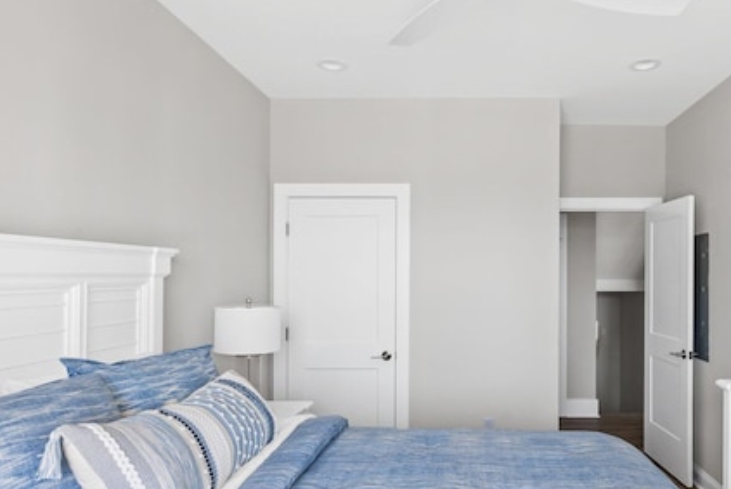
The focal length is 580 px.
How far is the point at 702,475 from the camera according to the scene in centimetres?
351

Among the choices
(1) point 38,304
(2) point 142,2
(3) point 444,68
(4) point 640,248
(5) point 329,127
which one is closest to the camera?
(1) point 38,304

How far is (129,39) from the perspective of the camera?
2.45 m

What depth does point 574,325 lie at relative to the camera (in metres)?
5.69

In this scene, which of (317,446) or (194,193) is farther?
(194,193)

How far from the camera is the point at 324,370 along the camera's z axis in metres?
3.95

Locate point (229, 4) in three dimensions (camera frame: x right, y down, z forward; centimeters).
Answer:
(-59, -106, 267)

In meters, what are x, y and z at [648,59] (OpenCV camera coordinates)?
(1.53, -0.99, 3.11)

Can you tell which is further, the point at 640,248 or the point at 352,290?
the point at 640,248

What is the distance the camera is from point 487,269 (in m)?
3.83

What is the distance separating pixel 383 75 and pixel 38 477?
9.50 ft

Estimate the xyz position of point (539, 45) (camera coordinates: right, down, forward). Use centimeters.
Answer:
(90, -101, 299)

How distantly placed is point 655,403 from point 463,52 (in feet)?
9.38

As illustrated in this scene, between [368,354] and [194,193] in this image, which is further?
[368,354]

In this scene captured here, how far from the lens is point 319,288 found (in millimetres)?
3983

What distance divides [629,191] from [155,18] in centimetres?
343

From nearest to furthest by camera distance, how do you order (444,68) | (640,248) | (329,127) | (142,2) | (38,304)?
(38,304) < (142,2) < (444,68) < (329,127) < (640,248)

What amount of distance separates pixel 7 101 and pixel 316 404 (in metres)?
2.70

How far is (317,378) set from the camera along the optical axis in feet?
12.9

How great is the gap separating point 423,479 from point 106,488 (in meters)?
0.93

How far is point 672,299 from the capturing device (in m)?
3.82

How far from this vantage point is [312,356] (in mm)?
3955

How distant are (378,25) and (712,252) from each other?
2472 mm
